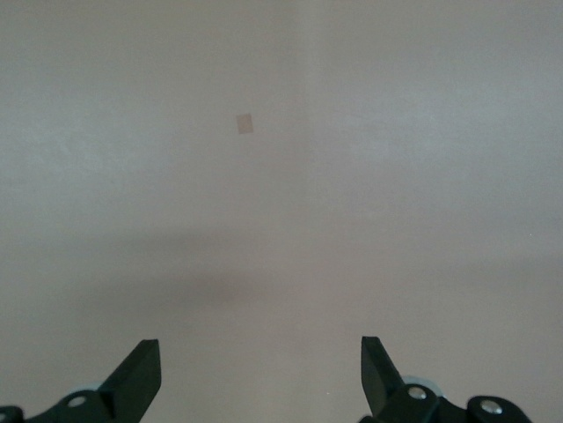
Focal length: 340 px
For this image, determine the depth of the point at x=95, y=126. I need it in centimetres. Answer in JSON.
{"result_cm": 53.5}
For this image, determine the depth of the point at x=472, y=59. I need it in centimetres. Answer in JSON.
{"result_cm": 51.1}
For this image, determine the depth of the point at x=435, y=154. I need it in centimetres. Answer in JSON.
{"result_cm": 53.1}
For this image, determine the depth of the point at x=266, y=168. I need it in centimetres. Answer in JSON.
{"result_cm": 53.9}
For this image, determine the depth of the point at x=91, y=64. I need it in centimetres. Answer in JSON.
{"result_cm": 52.2}
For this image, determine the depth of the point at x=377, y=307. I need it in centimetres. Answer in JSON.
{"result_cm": 56.7}
